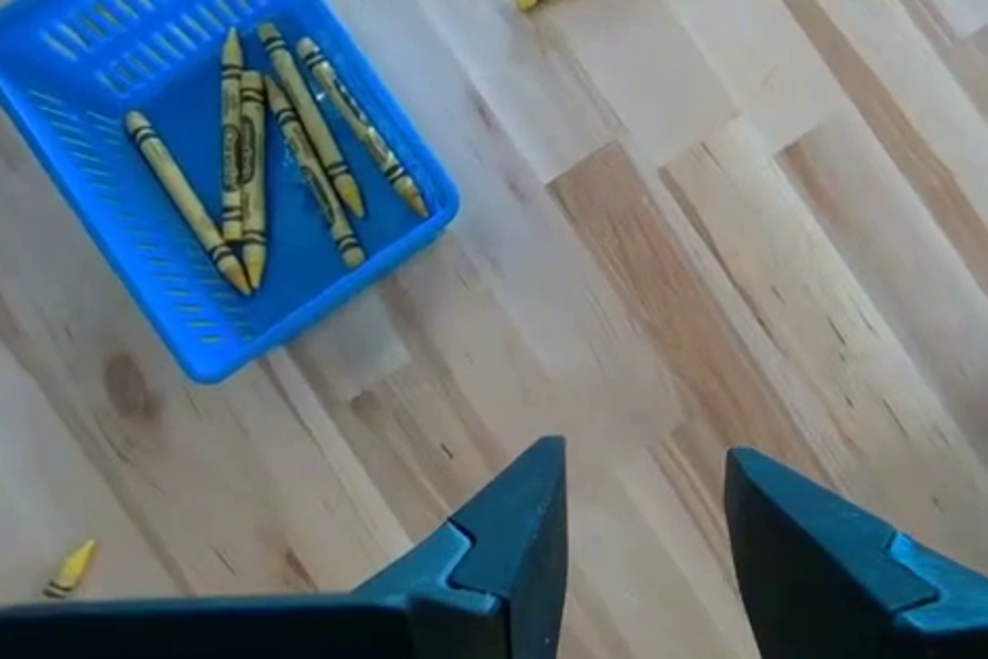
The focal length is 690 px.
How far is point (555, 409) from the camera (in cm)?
29.6
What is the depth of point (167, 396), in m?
0.293
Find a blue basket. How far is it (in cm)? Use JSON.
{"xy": [97, 49], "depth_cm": 26.5}
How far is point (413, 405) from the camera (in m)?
0.295
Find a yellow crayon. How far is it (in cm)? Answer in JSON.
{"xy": [150, 144], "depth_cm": 28.7}
